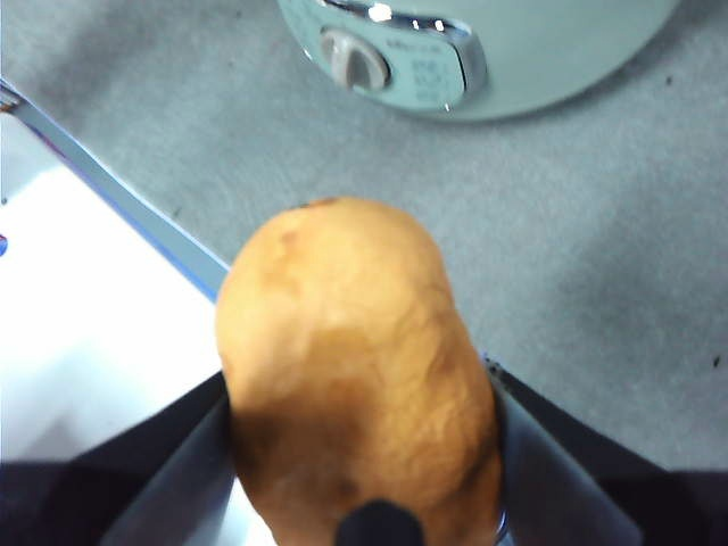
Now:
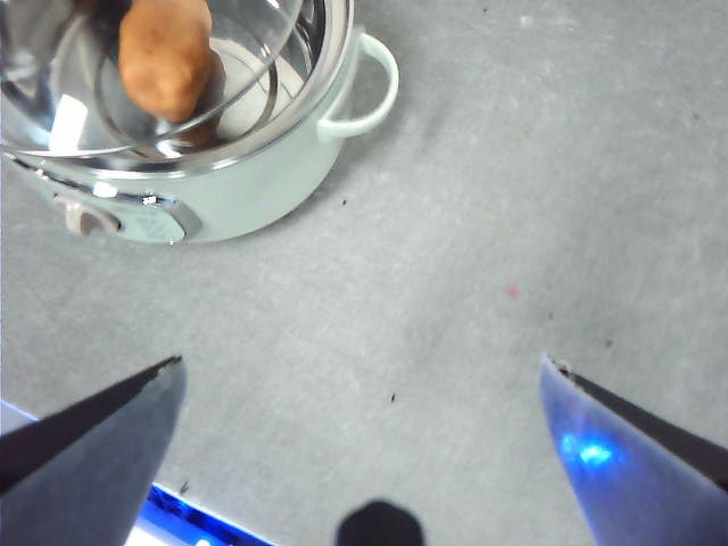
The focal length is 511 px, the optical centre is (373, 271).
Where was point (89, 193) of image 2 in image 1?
[363, 17]
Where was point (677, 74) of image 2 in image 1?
out of view
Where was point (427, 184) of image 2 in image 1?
out of view
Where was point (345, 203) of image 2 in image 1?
[670, 82]
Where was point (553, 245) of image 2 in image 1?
out of view
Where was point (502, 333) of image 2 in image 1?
out of view
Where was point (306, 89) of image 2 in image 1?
out of view
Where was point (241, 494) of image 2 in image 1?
on the gripper
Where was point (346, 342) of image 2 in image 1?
[650, 274]
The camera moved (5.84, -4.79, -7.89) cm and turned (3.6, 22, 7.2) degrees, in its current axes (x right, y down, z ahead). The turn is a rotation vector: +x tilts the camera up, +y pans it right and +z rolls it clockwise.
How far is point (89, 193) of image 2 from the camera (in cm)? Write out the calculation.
Match in image 1: (363, 17)
Lens distortion: small
With the camera's turn undone = (363, 17) rotated by (-3.6, -22, -7.2) degrees = (125, 50)
Shift in y = 50 - 193 = -143 px
Pixels from centre = 50 - 271 = -221 px
Depth = (focal length × move down - pixels from centre × move ahead) / shift = (511 × (-4.79) - (-221) × (-7.89)) / (-143) = (-2447.69 - 1743.69) / (-143) = -4191.38 / (-143) = 29.3 cm
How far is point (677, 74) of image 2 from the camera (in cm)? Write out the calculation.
Match in image 1: out of view, so can't triangulate
Depth ≈ 50.6 cm
